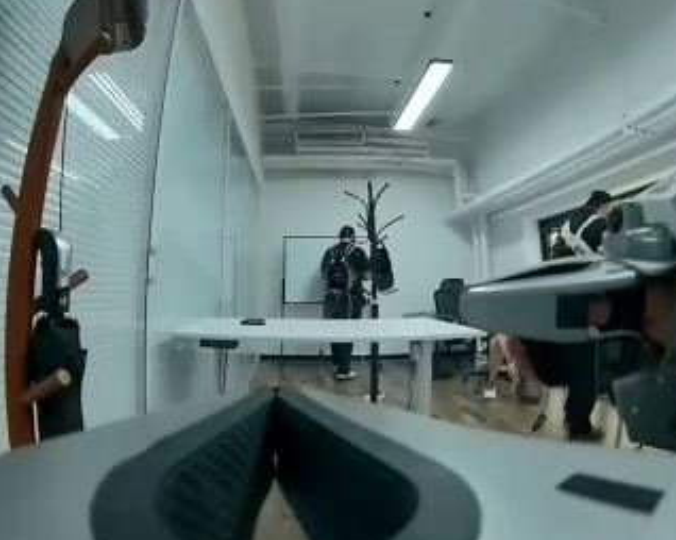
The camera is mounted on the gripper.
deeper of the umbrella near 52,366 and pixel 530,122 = pixel 530,122
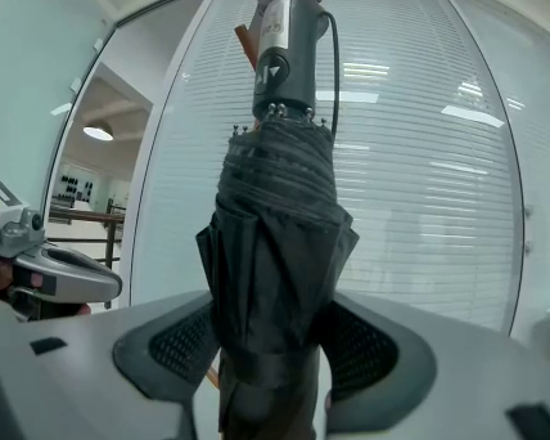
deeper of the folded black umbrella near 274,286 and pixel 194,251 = pixel 194,251
